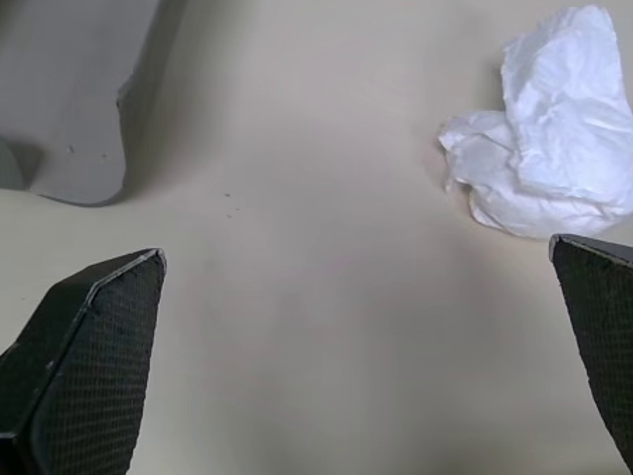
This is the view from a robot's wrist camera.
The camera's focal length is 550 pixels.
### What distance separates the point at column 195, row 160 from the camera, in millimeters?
About 202 mm

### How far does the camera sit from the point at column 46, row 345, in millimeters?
About 63 mm

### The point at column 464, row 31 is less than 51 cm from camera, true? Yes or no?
Yes

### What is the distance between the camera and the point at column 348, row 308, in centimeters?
About 17.9 cm

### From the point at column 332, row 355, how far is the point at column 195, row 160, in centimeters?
About 8.8 cm

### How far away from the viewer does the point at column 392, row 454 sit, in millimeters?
About 155 mm

